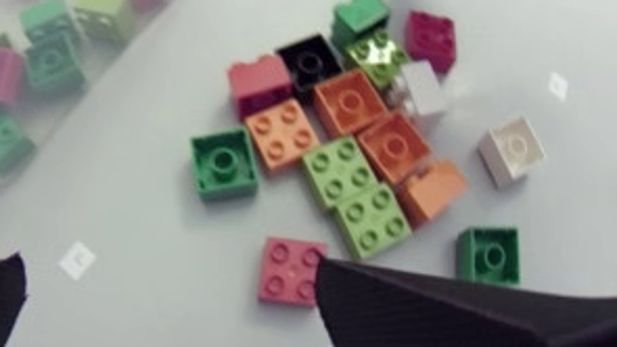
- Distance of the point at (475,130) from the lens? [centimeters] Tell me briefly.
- Measured from the camera, the point at (475,130) is 29.2 centimeters away.
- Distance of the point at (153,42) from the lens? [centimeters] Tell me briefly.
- Measured from the camera, the point at (153,42) is 29.0 centimeters away.
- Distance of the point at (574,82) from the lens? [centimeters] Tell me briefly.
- Measured from the camera, the point at (574,82) is 31.6 centimeters away.
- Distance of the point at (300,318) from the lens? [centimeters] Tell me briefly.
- Measured from the camera, the point at (300,318) is 24.5 centimeters away.
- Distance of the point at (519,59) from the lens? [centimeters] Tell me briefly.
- Measured from the camera, the point at (519,59) is 31.5 centimeters away.
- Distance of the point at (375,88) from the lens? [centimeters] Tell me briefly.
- Measured from the camera, the point at (375,88) is 27.7 centimeters away.
